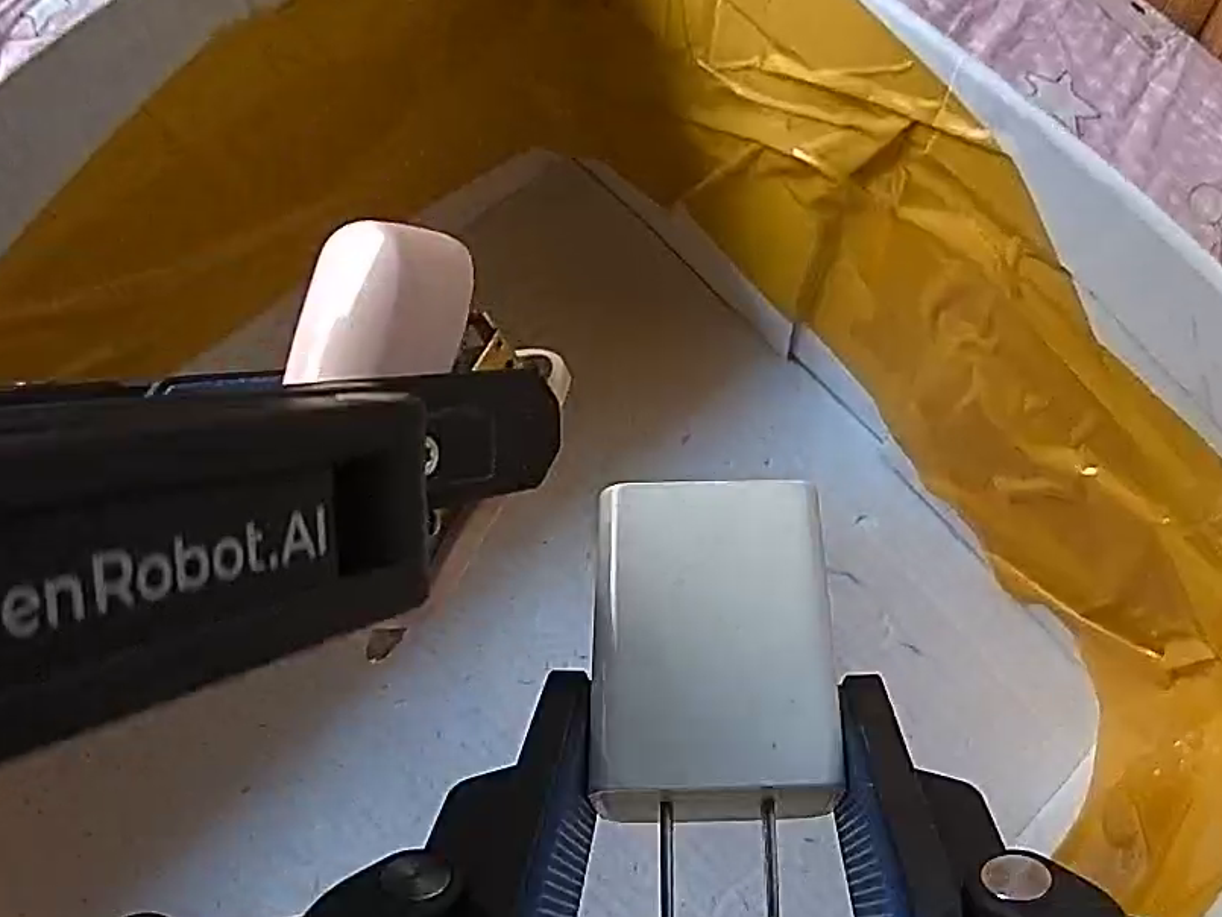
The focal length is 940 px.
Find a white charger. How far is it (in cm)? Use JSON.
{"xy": [715, 679], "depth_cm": 11.1}
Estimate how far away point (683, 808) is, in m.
0.108
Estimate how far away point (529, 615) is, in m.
0.212
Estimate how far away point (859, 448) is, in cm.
23.4
